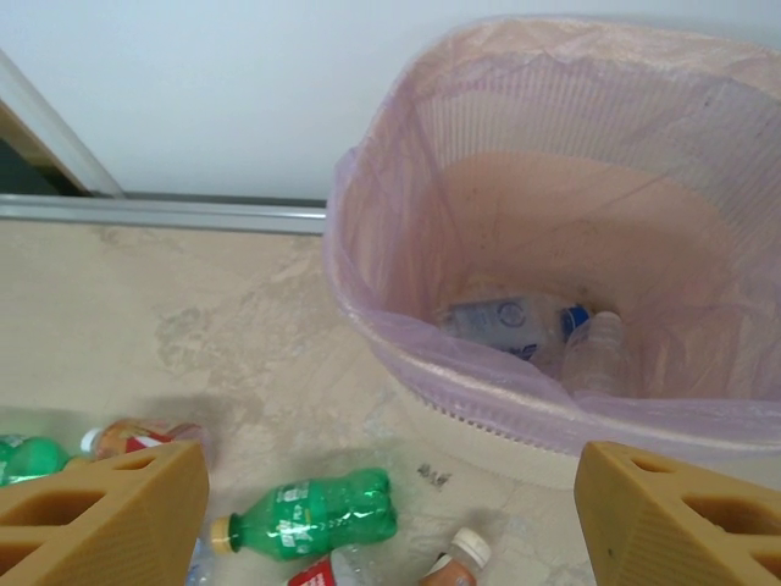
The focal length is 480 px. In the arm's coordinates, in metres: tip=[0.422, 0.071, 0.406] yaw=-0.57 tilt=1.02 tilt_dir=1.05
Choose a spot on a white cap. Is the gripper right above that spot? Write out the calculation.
White cap: at (605, 316)
Going straight down, the gripper lands at: (429, 555)
Error right in the image ≈ 0.183 m
Error up in the image ≈ 0.207 m
Image right, in the arm's axes = (cos(yaw), sin(yaw)) = (cos(-0.57), sin(-0.57)) = (0.842, -0.540)
Image up, in the arm's axes = (-sin(yaw), cos(yaw)) = (0.540, 0.842)
Move = error right · image right + error up · image up = 0.183 · (0.842, -0.540) + 0.207 · (0.540, 0.842) = (0.266, 0.075) m
Goal = tip + move = (0.422, 0.071) + (0.266, 0.075) = (0.688, 0.146) m
Distance to move = √(0.266² + 0.075²) = 0.276 m
Lined up (within 0.02 m)? 0.276 ≥ 0.02, so no
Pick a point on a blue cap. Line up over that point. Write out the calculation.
Blue cap: at (575, 320)
Going straight down, the gripper lands at: (429, 555)
Error right in the image ≈ 0.155 m
Error up in the image ≈ 0.208 m
Image right, in the arm's axes = (cos(yaw), sin(yaw)) = (cos(-0.57), sin(-0.57)) = (0.842, -0.540)
Image up, in the arm's axes = (-sin(yaw), cos(yaw)) = (0.540, 0.842)
Move = error right · image right + error up · image up = 0.155 · (0.842, -0.540) + 0.208 · (0.540, 0.842) = (0.243, 0.091) m
Goal = tip + move = (0.422, 0.071) + (0.243, 0.091) = (0.665, 0.162) m
Distance to move = √(0.243² + 0.091²) = 0.259 m
Lined up already (within 0.02 m)? 0.259 ≥ 0.02, so no
